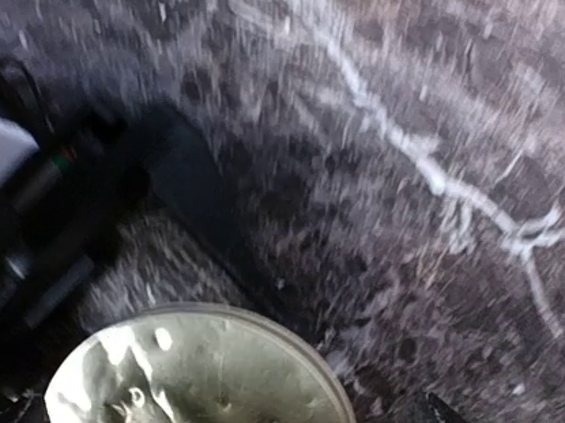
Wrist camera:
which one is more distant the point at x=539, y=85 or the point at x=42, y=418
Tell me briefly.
The point at x=539, y=85.
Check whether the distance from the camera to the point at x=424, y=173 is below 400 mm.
Yes
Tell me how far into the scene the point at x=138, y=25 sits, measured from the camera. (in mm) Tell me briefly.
Close to 211 mm.
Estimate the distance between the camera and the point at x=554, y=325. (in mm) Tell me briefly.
Maybe 171 mm.
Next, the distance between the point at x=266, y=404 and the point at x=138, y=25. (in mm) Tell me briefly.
~188 mm
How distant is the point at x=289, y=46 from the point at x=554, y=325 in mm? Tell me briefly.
Around 169 mm, point to point.
